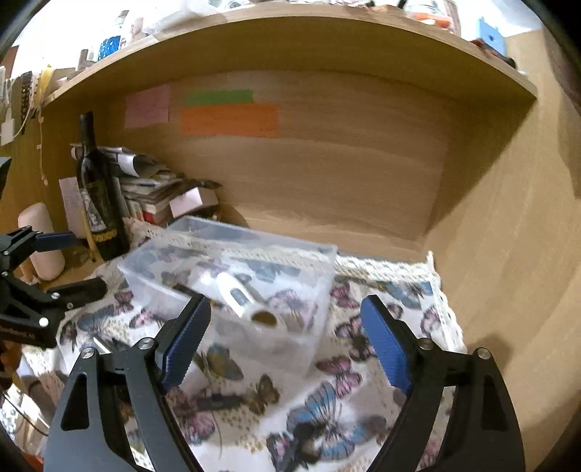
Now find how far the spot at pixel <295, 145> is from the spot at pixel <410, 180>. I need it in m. about 0.217 meters
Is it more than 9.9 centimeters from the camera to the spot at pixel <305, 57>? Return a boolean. true
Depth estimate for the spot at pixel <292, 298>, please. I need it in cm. about 31.3 centimeters
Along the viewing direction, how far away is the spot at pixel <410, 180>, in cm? about 35.0 centimeters
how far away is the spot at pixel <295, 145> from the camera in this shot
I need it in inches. about 14.4 inches
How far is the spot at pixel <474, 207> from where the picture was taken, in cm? about 22.6 centimeters
